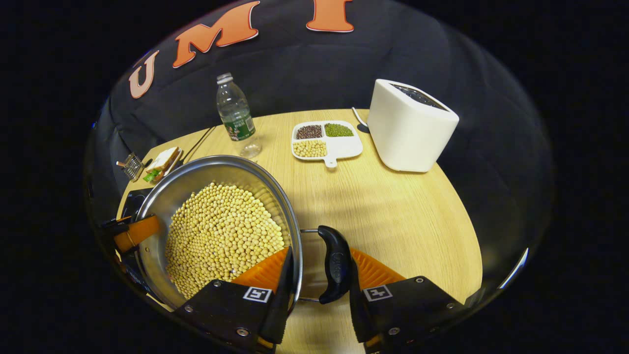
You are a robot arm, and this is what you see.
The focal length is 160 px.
Need depth of the point at (237, 287) from the camera. Answer in a sentence.
Answer: The camera is separated from the point at (237, 287) by 6.2cm.
Which is farther out, the point at (380, 88) or the point at (207, 201)? Answer in a sentence.
Answer: Measured from the camera, the farther of the point at (380, 88) and the point at (207, 201) is the point at (380, 88).
Give the 3D distance separating the point at (414, 267) and the point at (345, 119). Answer in a sentence.
Answer: In the real scene, the point at (414, 267) and the point at (345, 119) are separated by 44.4cm, point to point.
How far does the camera sit from the point at (345, 119)? Answer in a sentence.
Answer: Seen from the camera, the point at (345, 119) lies at a depth of 43.1cm.
